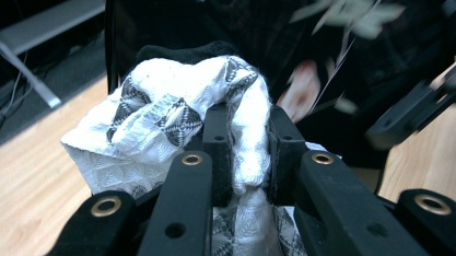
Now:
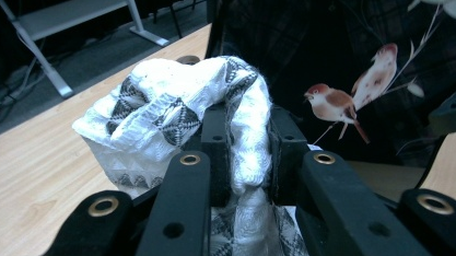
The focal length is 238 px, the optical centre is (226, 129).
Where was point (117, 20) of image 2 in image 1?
[99, 24]
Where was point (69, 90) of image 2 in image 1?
[58, 101]
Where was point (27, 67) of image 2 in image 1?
[14, 82]
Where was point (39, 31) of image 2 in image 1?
[21, 44]
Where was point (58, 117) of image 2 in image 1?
[39, 136]
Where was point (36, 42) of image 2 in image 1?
[19, 56]
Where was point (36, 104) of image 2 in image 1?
[27, 119]
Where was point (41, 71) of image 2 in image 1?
[27, 85]
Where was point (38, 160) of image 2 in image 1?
[21, 181]
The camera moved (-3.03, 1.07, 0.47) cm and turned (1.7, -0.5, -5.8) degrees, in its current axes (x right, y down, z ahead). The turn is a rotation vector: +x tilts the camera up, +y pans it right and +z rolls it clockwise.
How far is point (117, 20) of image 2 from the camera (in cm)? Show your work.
Same point in image 1: (99, 24)
Lens distortion: small
Corrected for the turn = (99, 24) rotated by (-1.7, 0.5, 5.8) degrees = (114, 21)
Parallax in x = 114 - 117 = -3 px, too small to triangulate
Estimated depth ≈ 201.9 cm
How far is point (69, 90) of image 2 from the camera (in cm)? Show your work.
Same point in image 1: (58, 101)
Lens distortion: small
Corrected for the turn = (58, 101) rotated by (-1.7, 0.5, 5.8) degrees = (65, 92)
Parallax in x = 65 - 69 = -4 px, too small to triangulate
Estimated depth ≈ 149.2 cm
